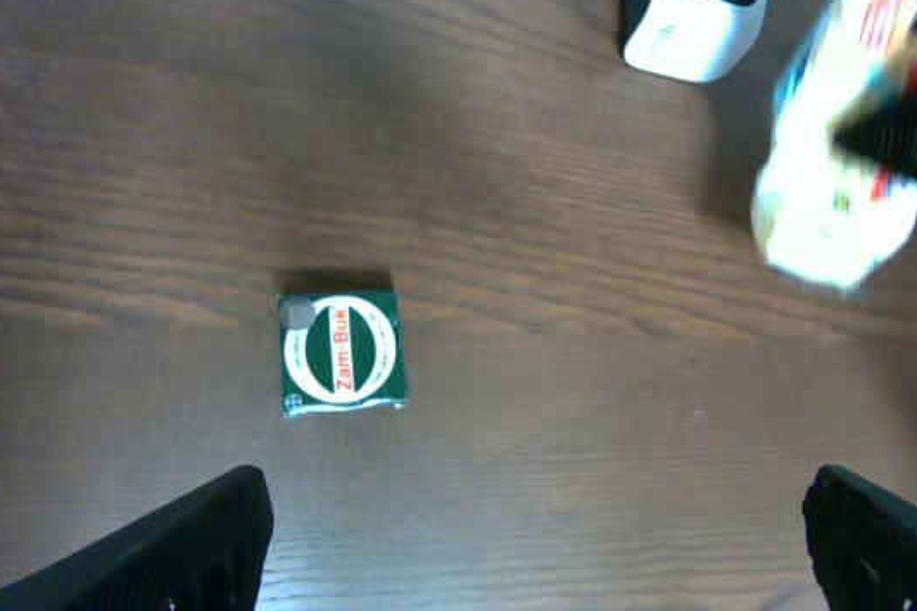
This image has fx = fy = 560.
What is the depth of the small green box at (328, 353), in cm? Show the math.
Actual size ≈ 6.0 cm
Endpoints: (281, 356), (402, 349)
Size in the image = √((402 - 281)² + (356 - 349)²) = 121 px
Distance from the camera = focal length × actual size / size in the image = 560 × 6.0 / 121 = 27.8 cm
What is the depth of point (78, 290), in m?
0.279
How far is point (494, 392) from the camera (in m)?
0.343
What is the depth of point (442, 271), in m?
0.345
